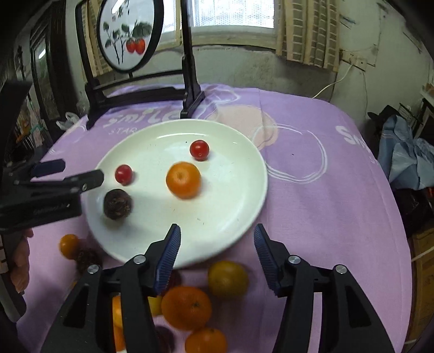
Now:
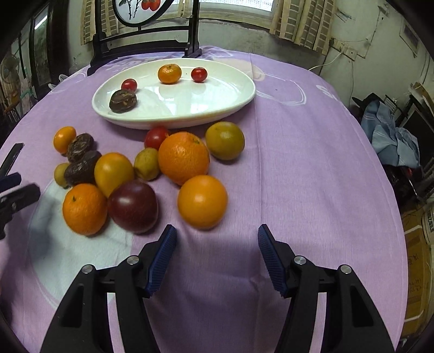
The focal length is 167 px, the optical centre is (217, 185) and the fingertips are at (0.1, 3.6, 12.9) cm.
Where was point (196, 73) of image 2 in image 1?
[196, 150]
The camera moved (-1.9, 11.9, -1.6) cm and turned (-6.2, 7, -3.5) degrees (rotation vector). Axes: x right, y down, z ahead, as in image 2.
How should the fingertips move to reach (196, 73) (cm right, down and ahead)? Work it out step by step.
Same point in image 1: (196, 150)
Lens distortion: too large to triangulate
Depth ≈ 24.8 cm
Right of the camera ≈ -3.8 cm
Down from the camera ≈ -19.8 cm
From the fingertips = (right, down, depth) - fingertips = (-3.8, -19.8, 24.8) - (0.1, 3.6, 12.9) = (-3.9, -23.4, 11.9) cm
If I closed now, would that point be between the fingertips? no
